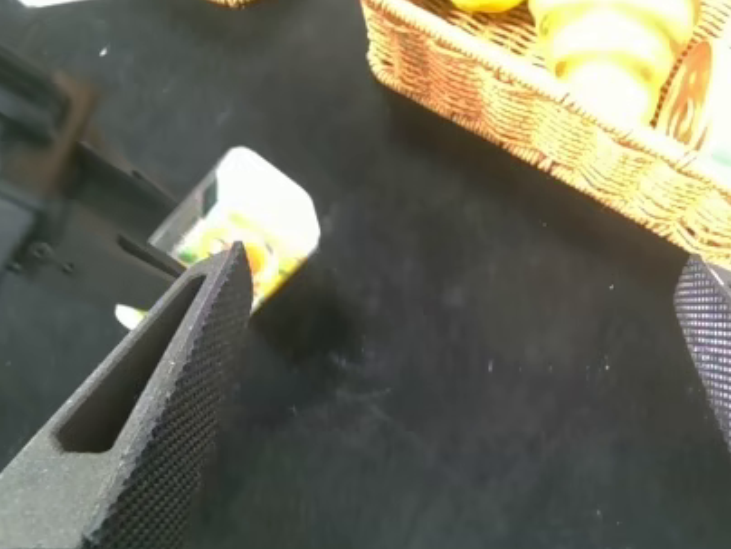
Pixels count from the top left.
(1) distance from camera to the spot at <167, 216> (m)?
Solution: 0.269 meters
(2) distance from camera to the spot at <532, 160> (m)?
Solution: 0.309 meters
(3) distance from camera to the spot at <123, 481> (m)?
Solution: 0.077 meters
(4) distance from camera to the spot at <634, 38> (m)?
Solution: 0.271 meters
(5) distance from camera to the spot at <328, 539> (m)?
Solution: 0.267 meters
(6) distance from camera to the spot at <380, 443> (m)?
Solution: 0.278 meters
